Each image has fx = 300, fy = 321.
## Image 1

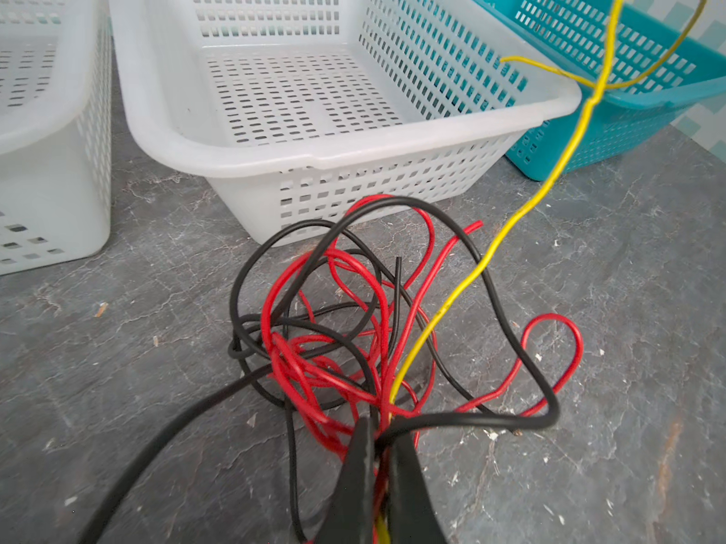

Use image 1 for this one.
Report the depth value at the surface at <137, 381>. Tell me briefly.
The surface at <137, 381> sits about 169 mm away.
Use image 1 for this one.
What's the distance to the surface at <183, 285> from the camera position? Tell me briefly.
It's about 201 mm away.
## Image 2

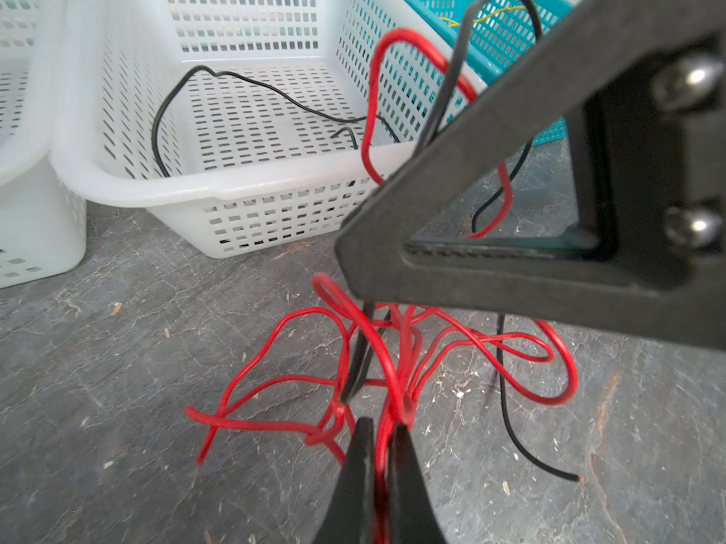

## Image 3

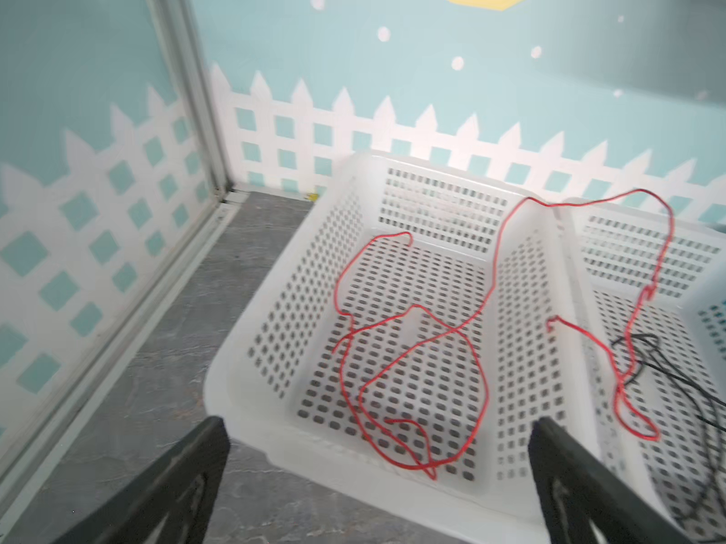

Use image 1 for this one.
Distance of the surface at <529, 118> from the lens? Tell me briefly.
Its depth is about 166 mm.
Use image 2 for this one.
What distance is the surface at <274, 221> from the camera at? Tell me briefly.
About 207 mm from the camera.
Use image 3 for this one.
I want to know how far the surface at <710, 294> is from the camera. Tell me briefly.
Estimated at 389 mm.
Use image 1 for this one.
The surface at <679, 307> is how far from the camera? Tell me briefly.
Close to 250 mm.
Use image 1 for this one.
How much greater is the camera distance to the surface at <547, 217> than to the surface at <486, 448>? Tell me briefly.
113 mm.
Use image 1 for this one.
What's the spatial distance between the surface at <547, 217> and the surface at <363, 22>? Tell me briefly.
It comes to 310 mm.
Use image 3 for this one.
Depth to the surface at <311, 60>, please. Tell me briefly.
It's 390 mm away.
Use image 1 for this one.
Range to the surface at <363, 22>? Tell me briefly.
The camera is 369 mm from the surface at <363, 22>.
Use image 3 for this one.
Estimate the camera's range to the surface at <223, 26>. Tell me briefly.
Depth: 382 mm.
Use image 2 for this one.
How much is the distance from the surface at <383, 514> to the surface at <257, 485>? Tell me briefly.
It comes to 132 mm.
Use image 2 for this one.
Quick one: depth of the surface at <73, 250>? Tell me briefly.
Estimated at 206 mm.
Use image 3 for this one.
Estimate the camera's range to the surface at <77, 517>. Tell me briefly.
The camera is 239 mm from the surface at <77, 517>.
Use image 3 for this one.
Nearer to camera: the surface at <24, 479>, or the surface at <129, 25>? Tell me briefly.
The surface at <24, 479>, it seems.
